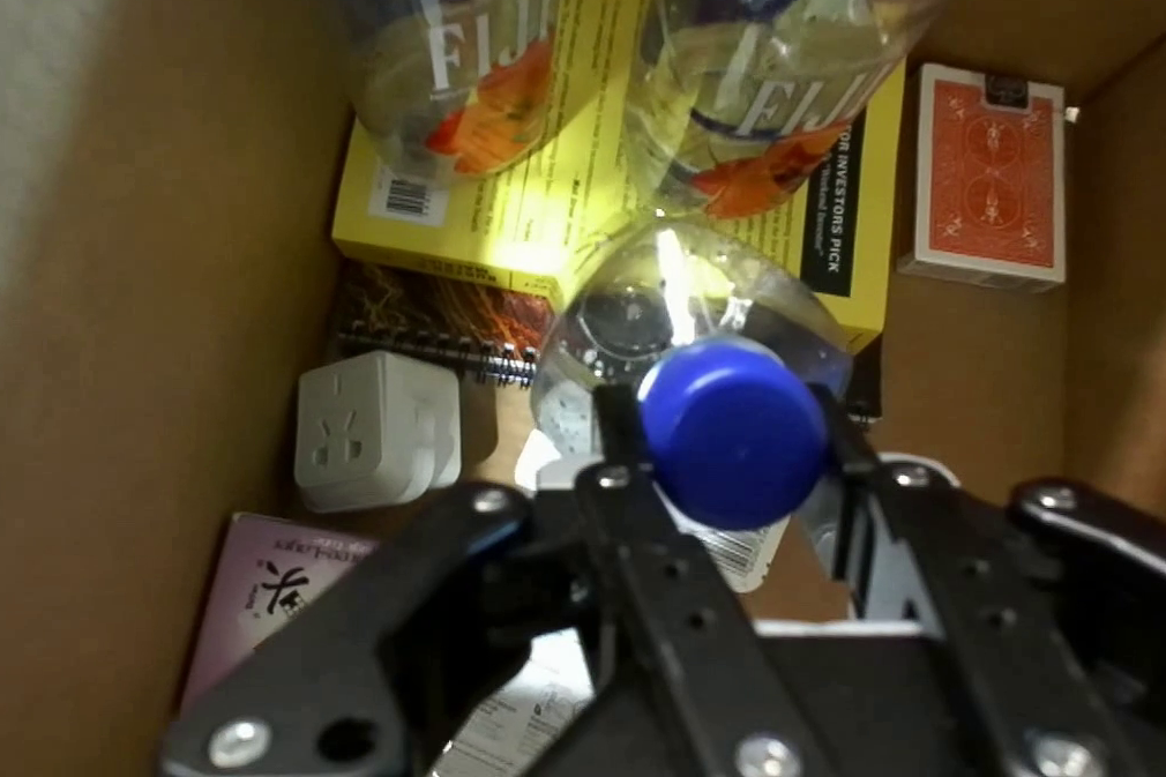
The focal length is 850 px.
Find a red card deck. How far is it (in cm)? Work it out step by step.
Position in the image: (989, 178)
Edges: (915, 170), (1064, 184)
Apparent size = sqrt((1064 - 915)^2 + (184 - 170)^2) = 150 px
Physical size: about 6.4 cm
Distance = focal length * physical size / apparent size = 850 * 6.4 / 150 = 36.3 cm
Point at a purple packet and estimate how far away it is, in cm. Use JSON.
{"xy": [271, 591], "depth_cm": 25.7}
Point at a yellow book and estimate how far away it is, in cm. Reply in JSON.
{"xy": [515, 222], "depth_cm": 30.9}
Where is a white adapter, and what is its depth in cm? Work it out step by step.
Position in the image: (376, 431)
Edges: (296, 433), (460, 429)
Apparent size = sqrt((460 - 296)^2 + (433 - 429)^2) = 164 px
Physical size: about 5.6 cm
Distance = focal length * physical size / apparent size = 850 * 5.6 / 164 = 29.0 cm
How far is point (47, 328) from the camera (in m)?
0.16
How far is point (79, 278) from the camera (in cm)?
16.6
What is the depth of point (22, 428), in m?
0.16
